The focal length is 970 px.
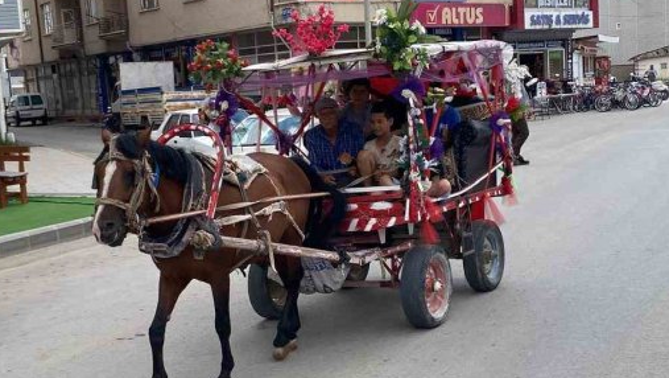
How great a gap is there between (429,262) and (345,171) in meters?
1.14

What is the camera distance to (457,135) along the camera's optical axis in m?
8.82

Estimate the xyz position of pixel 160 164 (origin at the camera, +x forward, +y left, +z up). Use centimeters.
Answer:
(592, 105, 15)

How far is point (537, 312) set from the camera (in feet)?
26.6

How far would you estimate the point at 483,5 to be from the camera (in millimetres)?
40962

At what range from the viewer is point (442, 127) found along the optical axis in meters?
8.62

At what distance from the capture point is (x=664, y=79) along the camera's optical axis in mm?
73080

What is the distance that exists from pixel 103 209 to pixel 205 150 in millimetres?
1024

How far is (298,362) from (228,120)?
2.18 m

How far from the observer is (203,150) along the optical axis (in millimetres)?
6373

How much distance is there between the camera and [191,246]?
19.7 feet

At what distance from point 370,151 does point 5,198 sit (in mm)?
10592

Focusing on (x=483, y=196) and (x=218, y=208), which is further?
(x=483, y=196)

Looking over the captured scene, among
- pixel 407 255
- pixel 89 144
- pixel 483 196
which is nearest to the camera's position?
pixel 407 255

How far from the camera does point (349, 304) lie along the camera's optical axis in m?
8.67

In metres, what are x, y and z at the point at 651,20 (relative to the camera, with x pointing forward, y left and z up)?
(79.74, -26.15, 13.89)

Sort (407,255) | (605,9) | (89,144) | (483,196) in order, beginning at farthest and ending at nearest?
(605,9) > (89,144) > (483,196) > (407,255)

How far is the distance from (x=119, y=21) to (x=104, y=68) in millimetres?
4187

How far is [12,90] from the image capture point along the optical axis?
68.9 metres

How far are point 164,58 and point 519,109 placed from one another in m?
34.6

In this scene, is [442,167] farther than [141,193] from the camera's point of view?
Yes

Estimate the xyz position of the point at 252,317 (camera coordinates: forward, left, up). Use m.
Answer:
(8.40, 0.71, -1.12)

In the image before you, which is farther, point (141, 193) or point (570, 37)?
point (570, 37)
